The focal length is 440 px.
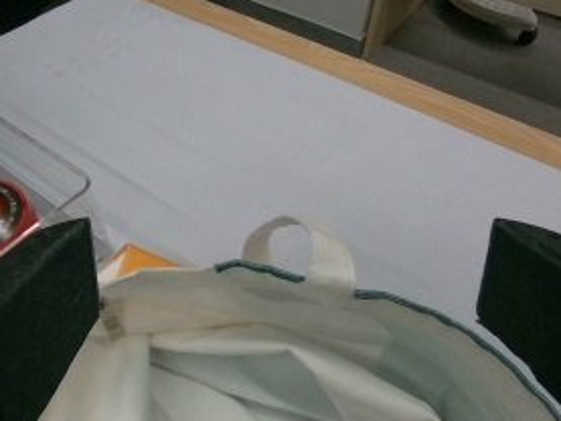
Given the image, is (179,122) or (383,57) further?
(383,57)

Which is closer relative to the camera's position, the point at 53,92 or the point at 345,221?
the point at 345,221

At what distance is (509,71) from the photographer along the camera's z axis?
1.600 meters

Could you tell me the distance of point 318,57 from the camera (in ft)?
1.780

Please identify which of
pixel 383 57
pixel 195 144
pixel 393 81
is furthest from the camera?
pixel 383 57

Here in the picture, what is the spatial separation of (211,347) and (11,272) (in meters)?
0.193

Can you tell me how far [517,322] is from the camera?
0.088 m

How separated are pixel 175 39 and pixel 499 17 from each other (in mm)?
1560

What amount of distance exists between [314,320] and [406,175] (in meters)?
0.200

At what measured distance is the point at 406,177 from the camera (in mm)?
404

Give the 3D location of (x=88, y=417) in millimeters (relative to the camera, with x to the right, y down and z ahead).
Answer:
(-101, 109, 224)

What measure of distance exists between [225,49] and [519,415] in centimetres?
45.3

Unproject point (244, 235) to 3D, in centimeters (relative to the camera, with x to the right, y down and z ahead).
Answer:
(-2.9, 2.0, 35.0)

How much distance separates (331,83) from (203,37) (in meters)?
0.171

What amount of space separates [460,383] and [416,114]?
0.966ft

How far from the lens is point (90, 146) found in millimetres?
399

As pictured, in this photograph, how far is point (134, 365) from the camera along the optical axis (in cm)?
24.3

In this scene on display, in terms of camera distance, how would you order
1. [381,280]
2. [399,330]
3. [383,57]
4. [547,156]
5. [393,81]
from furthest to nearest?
[383,57] → [393,81] → [547,156] → [381,280] → [399,330]

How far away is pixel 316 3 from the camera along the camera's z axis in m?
1.531

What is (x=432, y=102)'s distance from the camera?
504 mm

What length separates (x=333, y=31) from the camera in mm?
1574

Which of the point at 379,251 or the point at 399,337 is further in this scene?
the point at 379,251

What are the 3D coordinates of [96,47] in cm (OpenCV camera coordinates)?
(-21.8, -19.3, 50.3)
